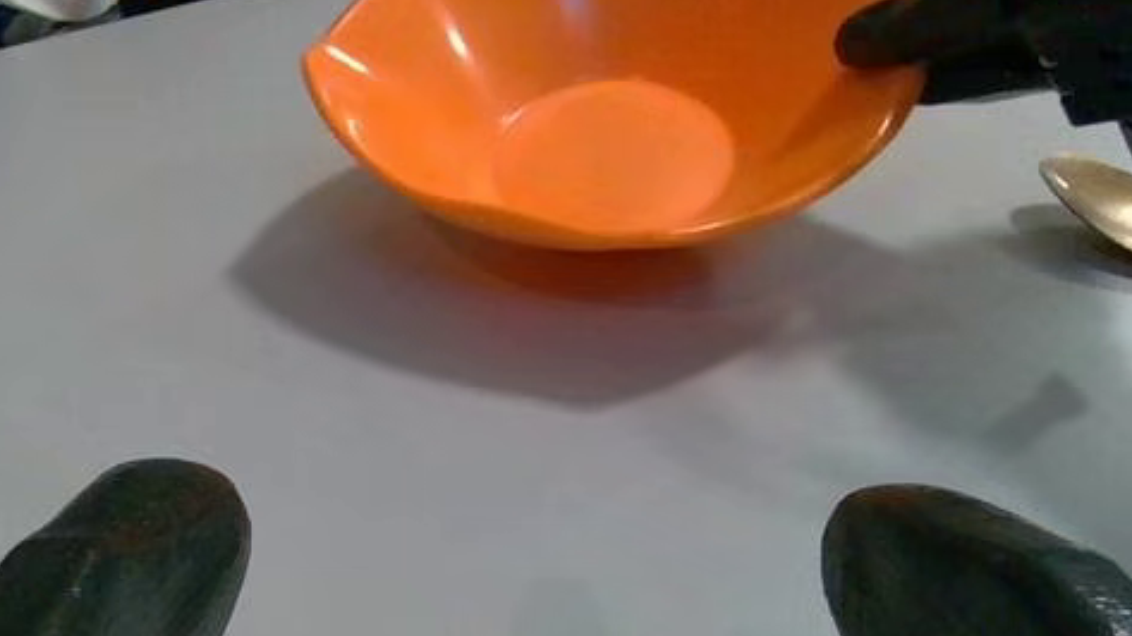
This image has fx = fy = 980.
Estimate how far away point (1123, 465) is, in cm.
23.1
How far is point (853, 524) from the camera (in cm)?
9.9
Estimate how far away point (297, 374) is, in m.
0.294
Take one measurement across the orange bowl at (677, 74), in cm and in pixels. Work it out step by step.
Actual span ≈ 18.6 cm
Edge pixels: (334, 25), (912, 109)
Span in pixels = √((912 - 334)² + (109 - 25)²) = 584 px
